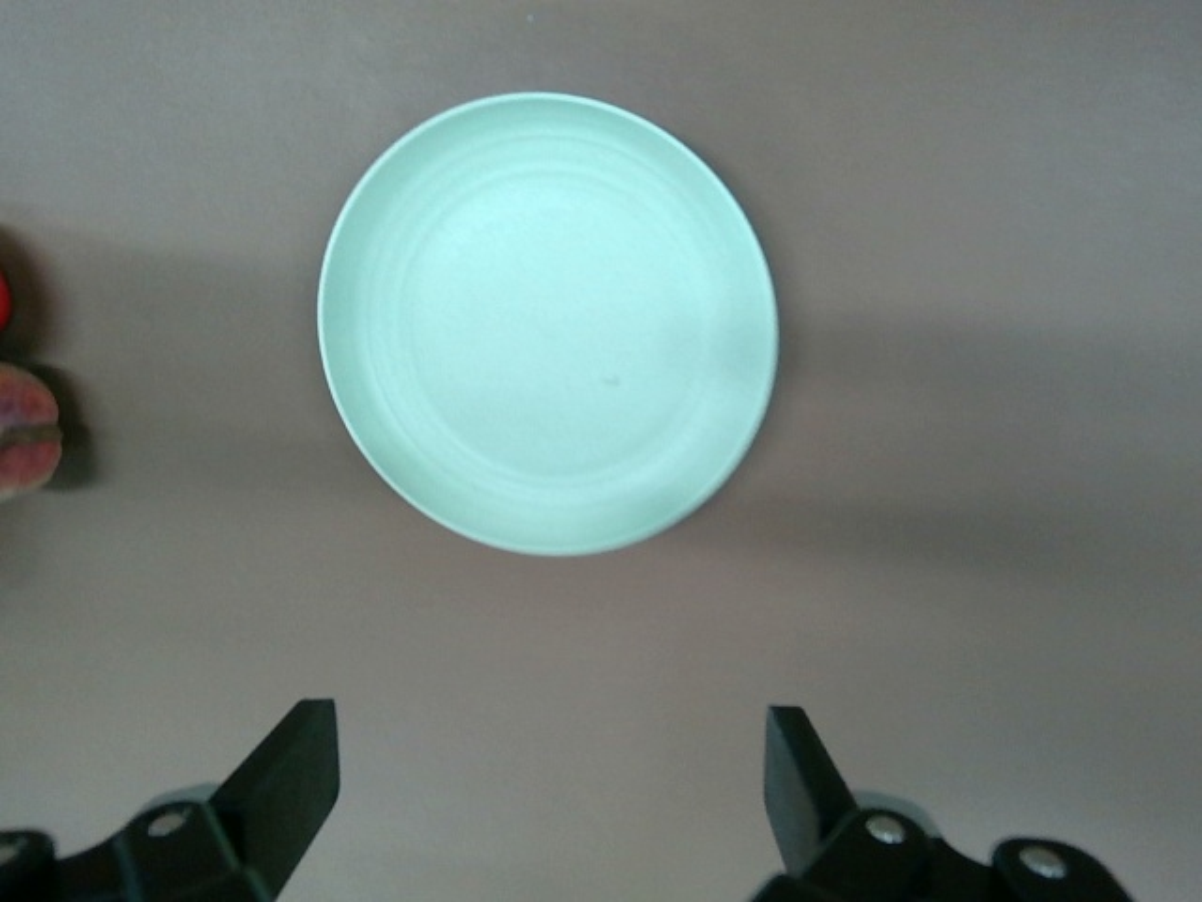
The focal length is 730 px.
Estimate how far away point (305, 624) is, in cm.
45.2
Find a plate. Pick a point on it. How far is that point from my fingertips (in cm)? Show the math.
Where the fingertips would meet: pixel (557, 718), depth ≈ 16.4 cm
Plate: pixel (545, 320), depth ≈ 37.2 cm
Forward = object depth - fingertip depth = 37.2 - 16.4 = 20.8 cm
Right of the fingertips ≈ -2.0 cm
Down from the fingertips ≈ -12.8 cm
Distance = √(forward² + right² + down²) = √(20.8² + (-2.0)² + (-12.8)²) = 24.5 cm
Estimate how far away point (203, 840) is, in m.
0.103
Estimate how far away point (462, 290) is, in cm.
36.9
